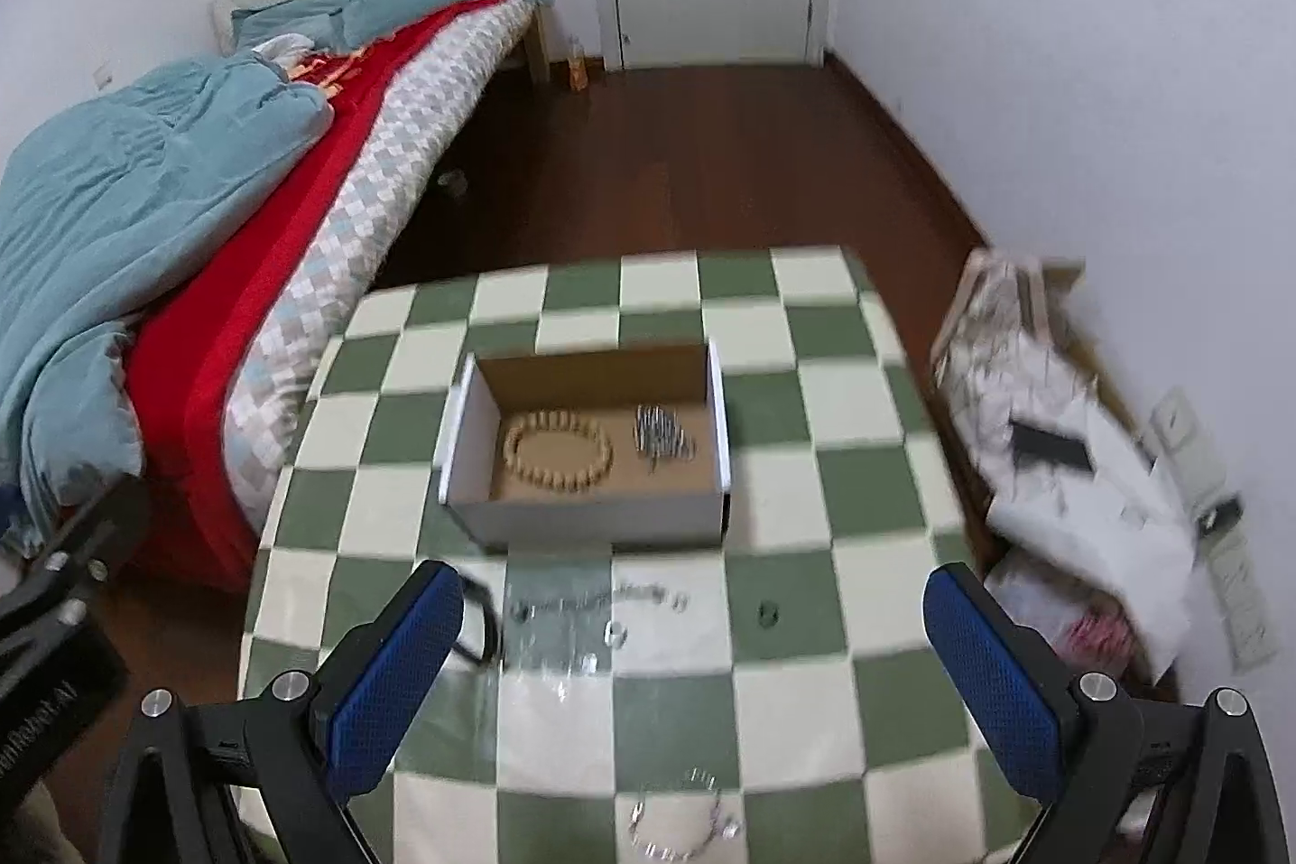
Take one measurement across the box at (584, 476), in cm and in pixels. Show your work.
Real size ≈ 14.0 cm
Opposite edges: (581, 352), (586, 544)
Apparent size = √((586 - 581)² + (544 - 352)²) = 192 px
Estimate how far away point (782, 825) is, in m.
0.264
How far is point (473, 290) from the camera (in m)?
0.547
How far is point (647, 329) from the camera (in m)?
0.505
